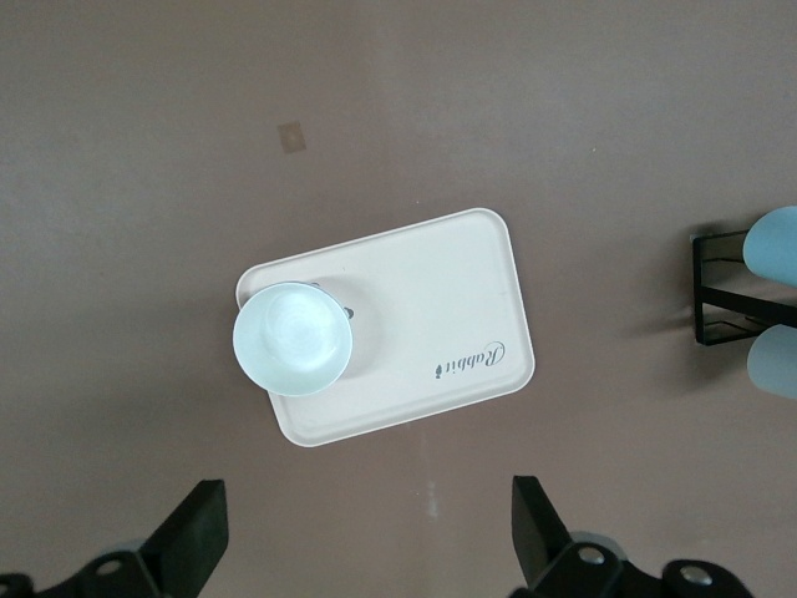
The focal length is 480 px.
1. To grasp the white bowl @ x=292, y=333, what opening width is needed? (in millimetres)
119 mm
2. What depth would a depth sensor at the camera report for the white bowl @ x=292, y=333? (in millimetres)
529 mm
